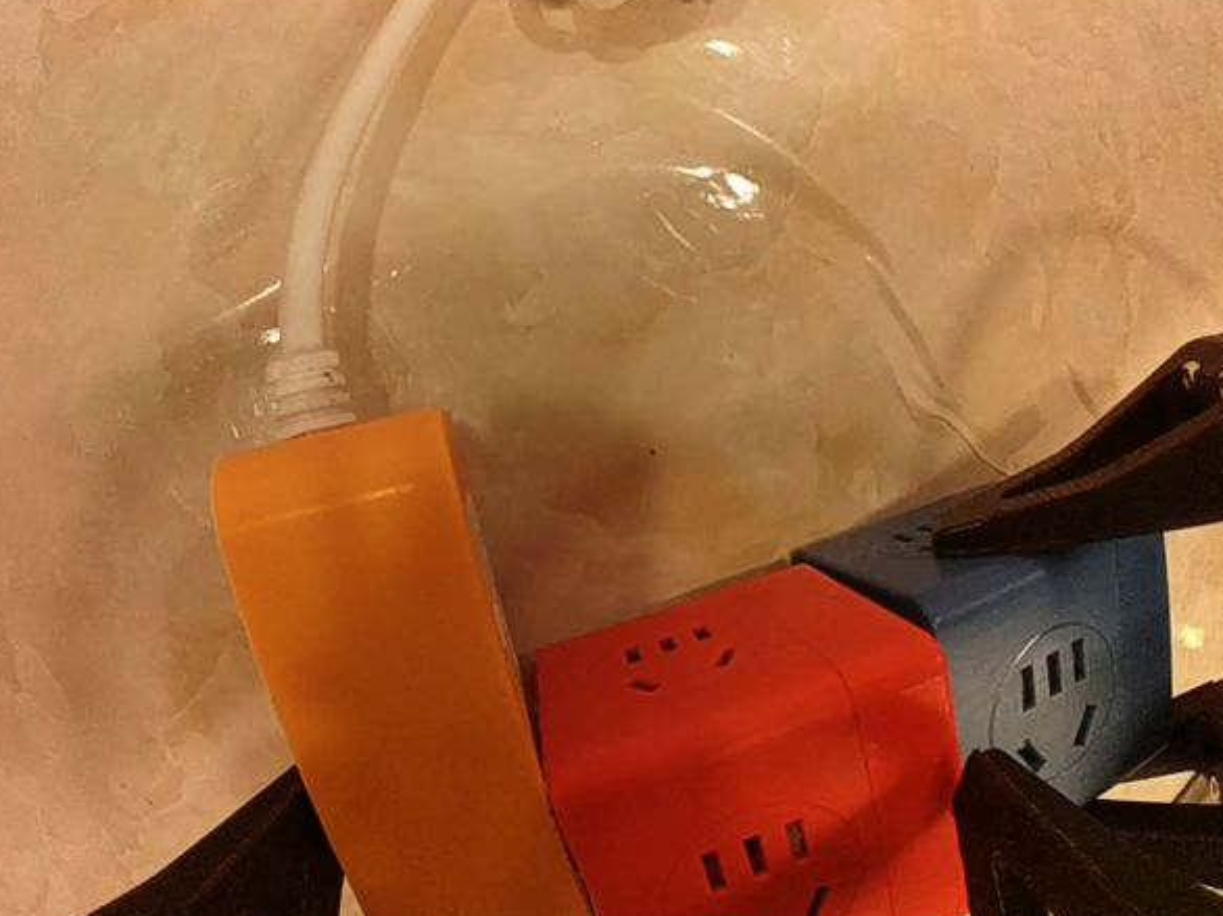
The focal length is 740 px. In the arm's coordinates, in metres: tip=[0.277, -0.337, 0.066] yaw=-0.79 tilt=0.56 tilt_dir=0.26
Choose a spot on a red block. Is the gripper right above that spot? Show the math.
Red block: at (750, 741)
Where the gripper would land: (647, 806)
Gap right in the image ≈ 0.013 m
Gap up in the image ≈ 0.010 m
Image right, in the arm's axes = (cos(yaw), sin(yaw)) = (cos(-0.79), sin(-0.79)) = (0.704, -0.710)
Image up, in the arm's axes = (-sin(yaw), cos(yaw)) = (0.710, 0.704)
Move = gap right × image right + gap up × image up = 0.013 × (0.704, -0.710) + 0.010 × (0.710, 0.704) = (0.016, -0.002) m
Target = tip + move = (0.277, -0.337) + (0.016, -0.002) = (0.293, -0.339) m
Distance to move = √(0.016² + (-0.002)²) = 0.016 m
Lined up (within 0.02 m)? 0.016 < 0.02, so yes
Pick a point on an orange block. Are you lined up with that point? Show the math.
Orange block: at (347, 524)
Where the gripper would land: (647, 806)
Gap right in the image ≈ -0.036 m
Gap up in the image ≈ 0.042 m
Image right, in the arm's axes = (cos(yaw), sin(yaw)) = (cos(-0.79), sin(-0.79)) = (0.704, -0.710)
Image up, in the arm's axes = (-sin(yaw), cos(yaw)) = (0.710, 0.704)
Move = gap right × image right + gap up × image up = -0.036 × (0.704, -0.710) + 0.042 × (0.710, 0.704) = (0.004, 0.055) m
Target = tip + move = (0.277, -0.337) + (0.004, 0.055) = (0.281, -0.282) m
Distance to move = √(0.004² + 0.055²) = 0.055 m
Lined up (within 0.02 m)? 0.055 ≥ 0.02, so no
